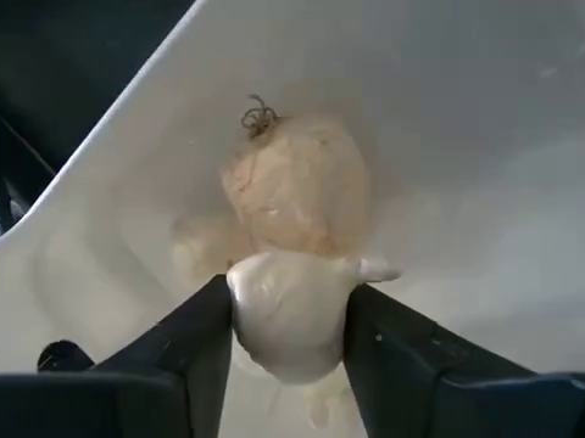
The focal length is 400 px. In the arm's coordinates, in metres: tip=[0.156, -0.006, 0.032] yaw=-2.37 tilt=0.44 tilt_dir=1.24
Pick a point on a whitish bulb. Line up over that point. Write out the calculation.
Whitish bulb: at (284, 319)
Where the gripper would land: (284, 291)
Error right in the image ≈ 0.006 m
Error up in the image ≈ 0.009 m (measured in the arm's xy plane; from this camera angle, the point appears below the landing spot)
Image right, in the arm's axes = (cos(yaw), sin(yaw)) = (cos(-2.37), sin(-2.37)) = (-0.717, -0.697)
Image up, in the arm's axes = (-sin(yaw), cos(yaw)) = (0.697, -0.717)
Move = error right × image right + error up × image up = 0.006 × (-0.717, -0.697) + 0.009 × (0.697, -0.717) = (0.002, -0.011) m
Goal = tip + move = (0.156, -0.006) + (0.002, -0.011) = (0.158, -0.017) m
Distance to move = √(0.002² + (-0.011)²) = 0.011 m
Lined up before the move (within 0.02 m)? 0.011 < 0.02, so yes
